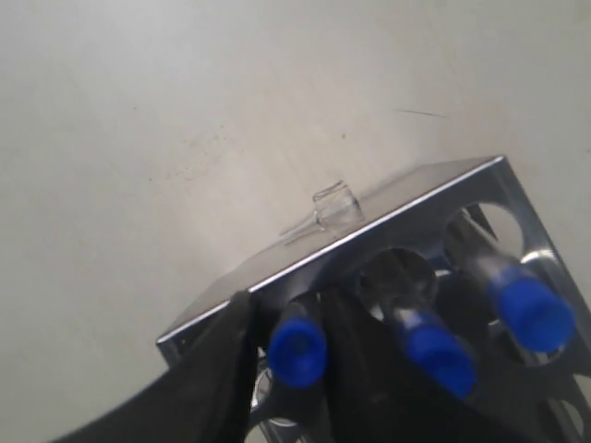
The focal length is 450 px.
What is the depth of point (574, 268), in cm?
20.8
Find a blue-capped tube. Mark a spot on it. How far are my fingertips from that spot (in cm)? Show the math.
Where the fingertips would meet: pixel (292, 323), depth ≈ 12.0 cm
Blue-capped tube: pixel (298, 352), depth ≈ 9.7 cm
Forward = object depth - fingertip depth = 9.7 - 12.0 = -2.3 cm
Right of the fingertips ≈ 0.1 cm
Down from the fingertips ≈ 0.0 cm
Distance = sqrt(forward^2 + right^2 + down^2) = sqrt((-2.3)^2 + 0.1^2 + 0.0^2) = 2.3 cm
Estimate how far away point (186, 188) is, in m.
0.212
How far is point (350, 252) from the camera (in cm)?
12.6
